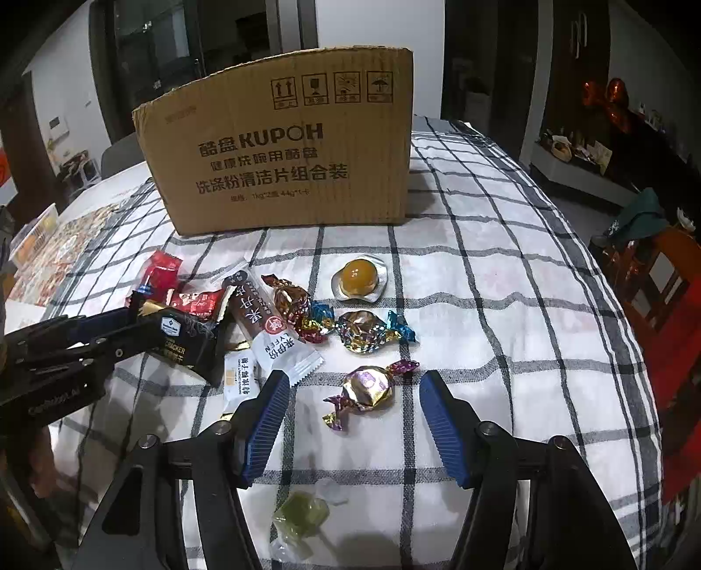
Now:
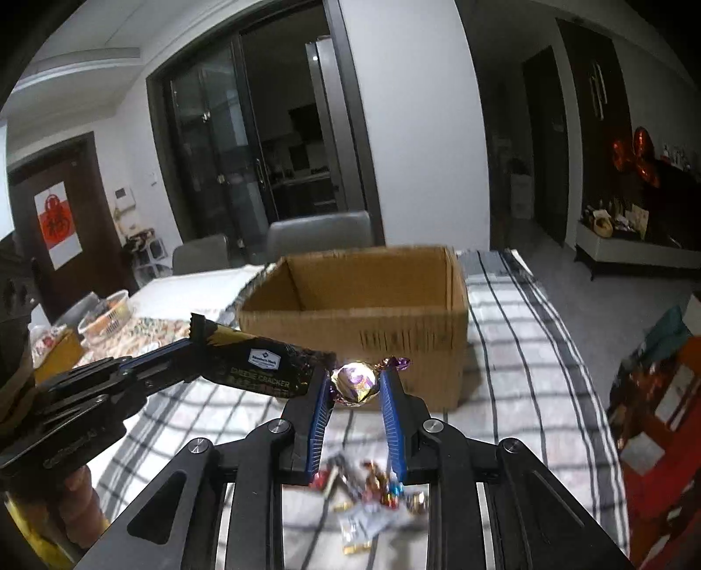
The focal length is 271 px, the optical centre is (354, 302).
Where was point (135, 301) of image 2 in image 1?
[63, 215]
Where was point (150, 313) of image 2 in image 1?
[75, 216]
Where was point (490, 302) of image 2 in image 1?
[439, 148]
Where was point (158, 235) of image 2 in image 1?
[91, 155]
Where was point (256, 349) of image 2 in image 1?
moved
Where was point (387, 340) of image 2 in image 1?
[305, 87]
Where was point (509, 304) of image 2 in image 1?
[461, 152]
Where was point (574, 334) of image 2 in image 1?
hidden
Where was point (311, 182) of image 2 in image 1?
hidden
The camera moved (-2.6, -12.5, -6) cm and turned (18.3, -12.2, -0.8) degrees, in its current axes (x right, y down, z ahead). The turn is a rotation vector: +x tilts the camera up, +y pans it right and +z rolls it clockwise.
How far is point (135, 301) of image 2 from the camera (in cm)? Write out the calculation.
Match in image 1: (63, 215)
Lens distortion: too large to triangulate
Depth by eye ~ 85.6 cm
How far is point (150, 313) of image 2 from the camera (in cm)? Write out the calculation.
Match in image 1: (75, 216)
Lens distortion: too large to triangulate
Depth by eye ~ 70.8 cm
